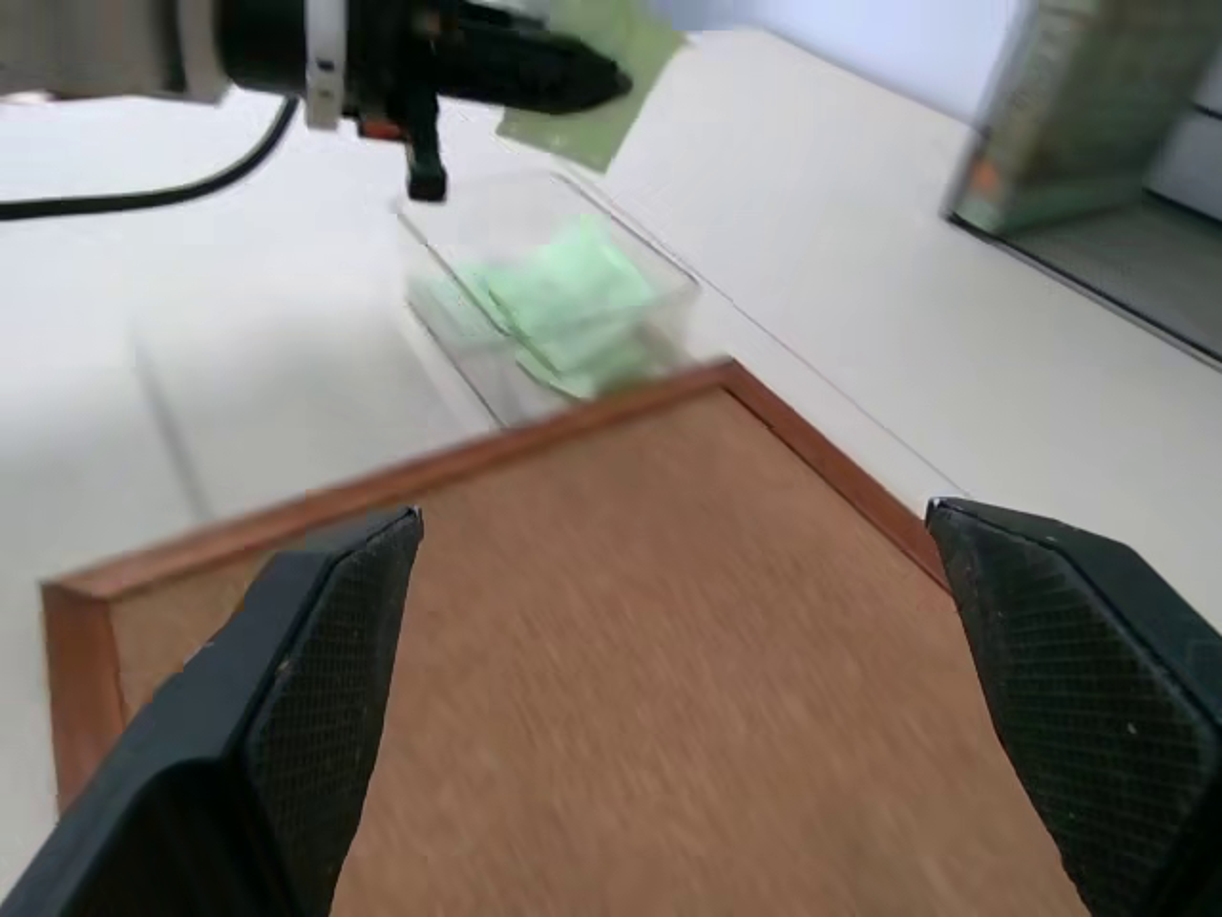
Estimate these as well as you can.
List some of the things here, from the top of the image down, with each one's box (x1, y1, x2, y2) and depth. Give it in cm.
green paper: [411, 216, 657, 399]; 35.3 cm
brown cork board: [57, 365, 1083, 917]; 24.0 cm

